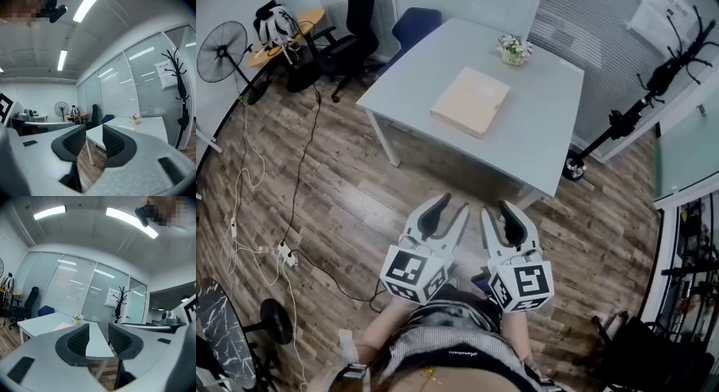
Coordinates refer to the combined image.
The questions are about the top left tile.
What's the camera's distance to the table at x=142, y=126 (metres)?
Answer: 0.654 m.
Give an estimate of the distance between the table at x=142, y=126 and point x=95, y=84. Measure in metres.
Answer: 1.870 m.
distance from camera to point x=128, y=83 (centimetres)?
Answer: 118.8 cm.
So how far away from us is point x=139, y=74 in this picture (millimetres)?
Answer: 987 mm.
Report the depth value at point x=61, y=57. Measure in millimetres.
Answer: 1532 mm.
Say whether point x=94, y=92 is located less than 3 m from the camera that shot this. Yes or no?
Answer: Yes.
